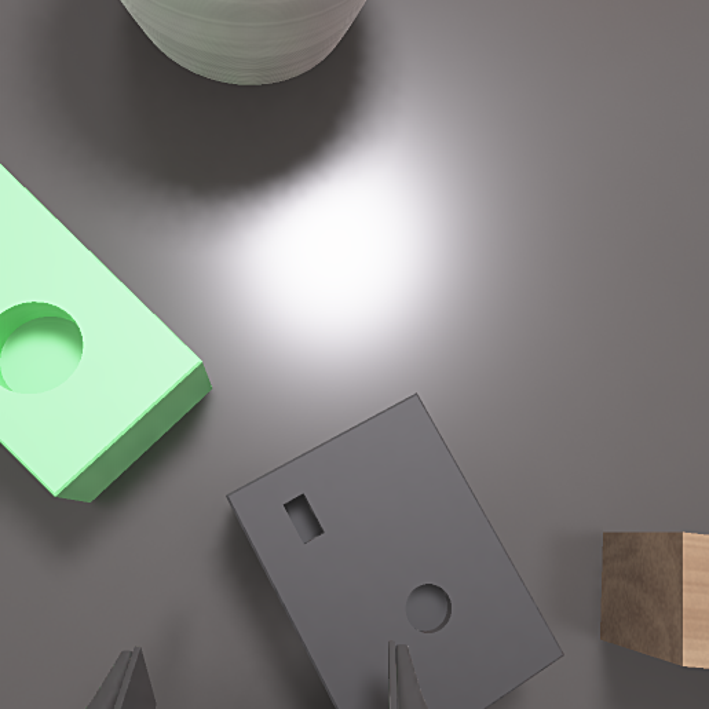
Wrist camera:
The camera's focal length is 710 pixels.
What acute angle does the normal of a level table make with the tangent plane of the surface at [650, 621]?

0°

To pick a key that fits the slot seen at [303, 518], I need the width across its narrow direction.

0.2 inches

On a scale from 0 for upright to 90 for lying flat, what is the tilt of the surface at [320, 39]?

14°

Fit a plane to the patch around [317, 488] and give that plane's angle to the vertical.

90°

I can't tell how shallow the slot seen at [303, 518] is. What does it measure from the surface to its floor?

0.2 inches

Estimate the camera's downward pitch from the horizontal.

74°

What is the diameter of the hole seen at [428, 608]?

0.4 inches

